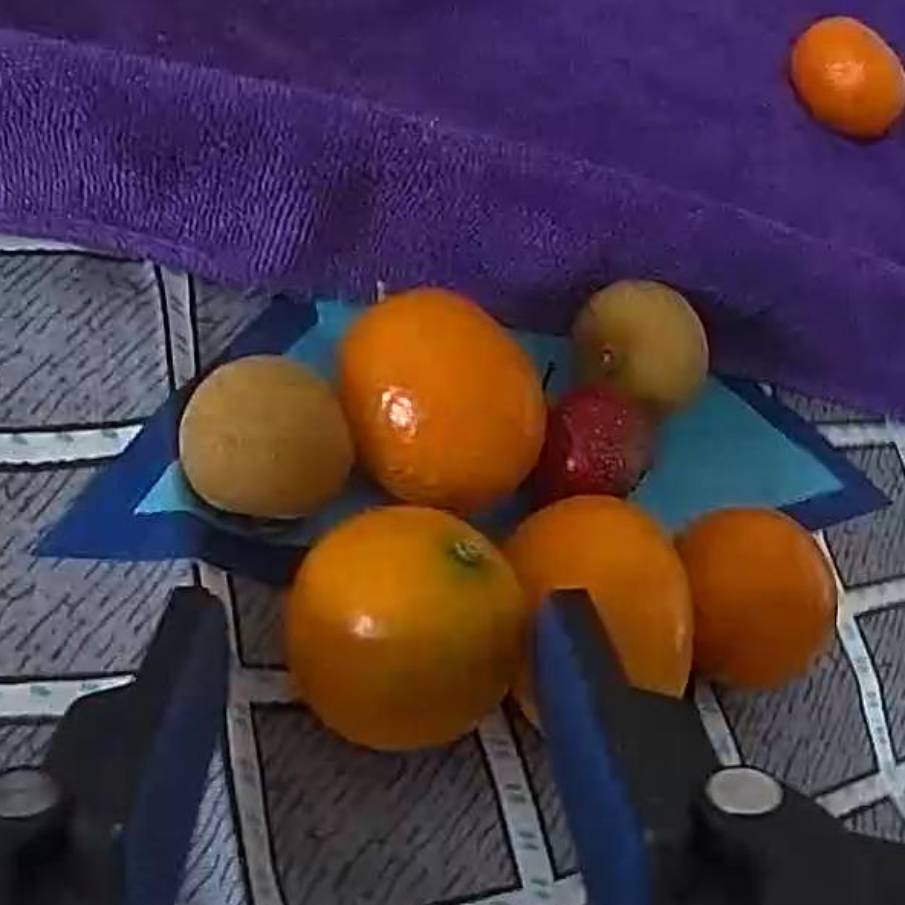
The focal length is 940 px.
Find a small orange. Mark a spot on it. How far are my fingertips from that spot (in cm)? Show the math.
Where the fingertips would meet: pixel (376, 620), depth ≈ 13.1 cm
Small orange: pixel (407, 607), depth ≈ 11.4 cm
Forward = object depth - fingertip depth = 11.4 - 13.1 = -1.7 cm
Right of the fingertips ≈ 0.4 cm
Down from the fingertips ≈ -0.6 cm
Total distance = sqrt(forward^2 + right^2 + down^2) = sqrt((-1.7)^2 + 0.4^2 + (-0.6)^2) = 1.8 cm
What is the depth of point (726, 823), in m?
0.07
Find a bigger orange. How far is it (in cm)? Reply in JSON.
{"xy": [593, 544], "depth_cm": 13.2}
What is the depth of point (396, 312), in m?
0.14
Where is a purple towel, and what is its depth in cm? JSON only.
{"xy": [491, 61], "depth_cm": 21.8}
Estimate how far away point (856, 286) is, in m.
0.18
